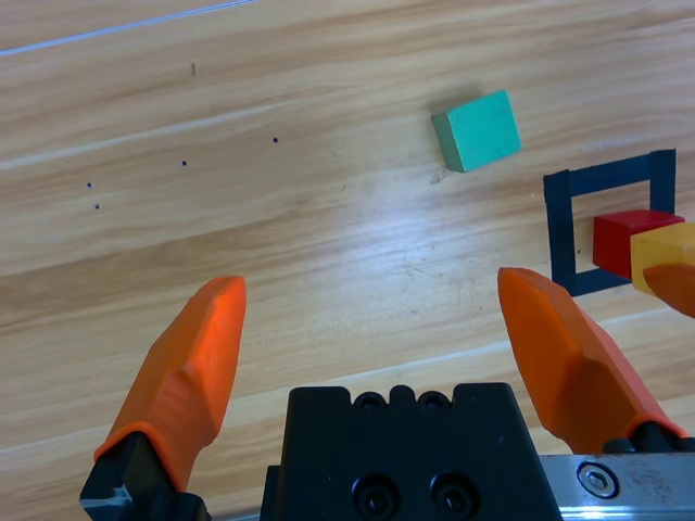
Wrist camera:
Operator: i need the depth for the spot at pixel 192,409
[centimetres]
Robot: Approximately 9.7 cm.
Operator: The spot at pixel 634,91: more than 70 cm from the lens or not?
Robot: No.
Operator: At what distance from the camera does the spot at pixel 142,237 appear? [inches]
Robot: Approximately 12.4 in.
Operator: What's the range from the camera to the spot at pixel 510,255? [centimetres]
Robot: Approximately 33.4 cm.
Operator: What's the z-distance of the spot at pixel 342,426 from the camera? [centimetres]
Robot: Approximately 7.2 cm.
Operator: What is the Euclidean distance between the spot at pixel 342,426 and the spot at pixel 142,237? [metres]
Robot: Approximately 0.288 m.
